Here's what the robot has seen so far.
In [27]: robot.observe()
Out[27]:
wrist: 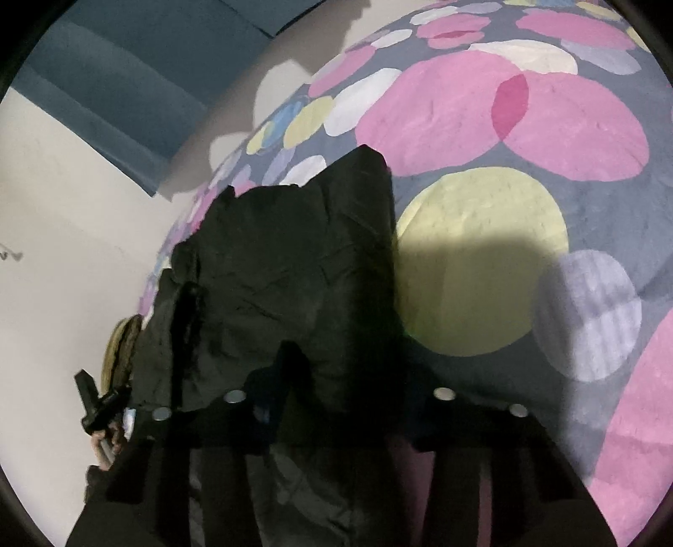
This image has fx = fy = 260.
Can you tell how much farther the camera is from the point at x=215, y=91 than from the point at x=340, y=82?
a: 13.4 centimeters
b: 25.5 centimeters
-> a
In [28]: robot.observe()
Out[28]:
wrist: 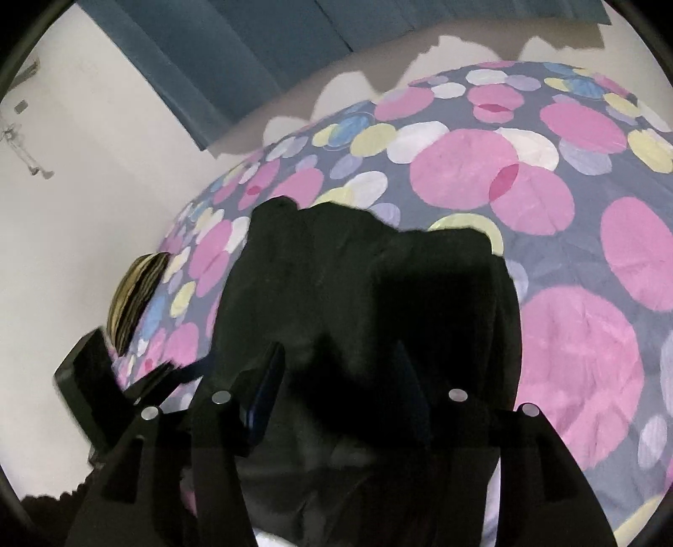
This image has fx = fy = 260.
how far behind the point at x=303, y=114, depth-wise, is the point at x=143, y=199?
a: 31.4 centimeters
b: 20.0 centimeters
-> a
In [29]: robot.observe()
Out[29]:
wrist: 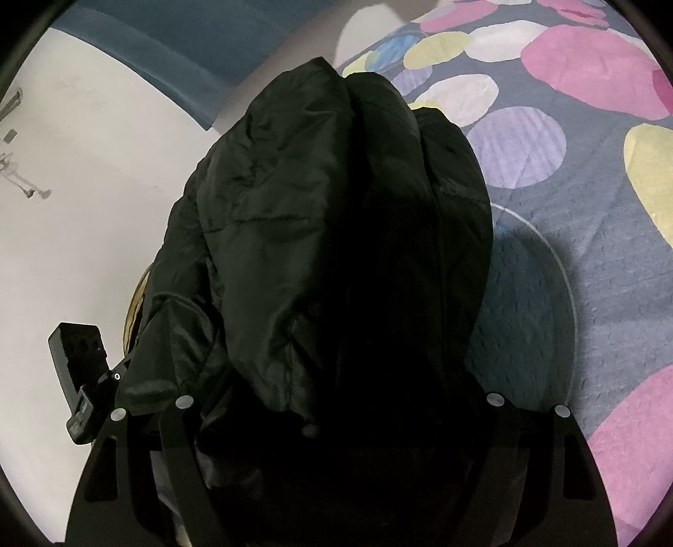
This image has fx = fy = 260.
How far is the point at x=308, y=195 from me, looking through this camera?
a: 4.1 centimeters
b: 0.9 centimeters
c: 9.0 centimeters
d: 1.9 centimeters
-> c
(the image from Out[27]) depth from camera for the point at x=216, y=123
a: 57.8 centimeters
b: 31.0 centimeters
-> a
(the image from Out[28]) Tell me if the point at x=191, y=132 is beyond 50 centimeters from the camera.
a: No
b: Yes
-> b
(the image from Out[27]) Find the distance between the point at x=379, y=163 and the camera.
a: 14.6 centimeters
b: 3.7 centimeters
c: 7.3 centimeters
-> a
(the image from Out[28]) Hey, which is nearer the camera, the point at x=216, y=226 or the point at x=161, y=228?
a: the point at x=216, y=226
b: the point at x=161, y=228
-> a
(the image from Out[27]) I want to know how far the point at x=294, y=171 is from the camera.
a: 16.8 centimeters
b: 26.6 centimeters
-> b
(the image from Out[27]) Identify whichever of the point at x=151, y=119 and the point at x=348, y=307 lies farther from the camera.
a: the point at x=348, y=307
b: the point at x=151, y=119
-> b
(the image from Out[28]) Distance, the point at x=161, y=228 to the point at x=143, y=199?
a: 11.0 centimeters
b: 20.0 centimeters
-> b
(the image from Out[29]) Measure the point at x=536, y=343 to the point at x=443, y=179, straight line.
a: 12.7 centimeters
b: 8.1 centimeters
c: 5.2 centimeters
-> b
